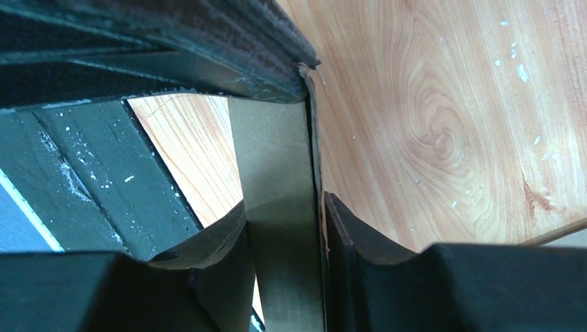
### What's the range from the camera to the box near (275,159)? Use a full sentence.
Looking through the camera, the box near (275,159) is about 9cm away.

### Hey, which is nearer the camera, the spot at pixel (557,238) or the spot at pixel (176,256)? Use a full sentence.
In the depth comparison of the spot at pixel (557,238) and the spot at pixel (176,256), the closer one is the spot at pixel (176,256).

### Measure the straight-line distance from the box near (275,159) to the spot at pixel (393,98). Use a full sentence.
The box near (275,159) and the spot at pixel (393,98) sit about 10cm from each other.

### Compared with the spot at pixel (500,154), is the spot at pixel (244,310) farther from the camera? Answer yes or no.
no

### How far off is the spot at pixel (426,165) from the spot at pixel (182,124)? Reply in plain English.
Straight-line distance, the spot at pixel (182,124) to the spot at pixel (426,165): 15cm.

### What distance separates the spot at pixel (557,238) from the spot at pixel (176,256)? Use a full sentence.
The 3D distance between the spot at pixel (557,238) and the spot at pixel (176,256) comes to 21cm.

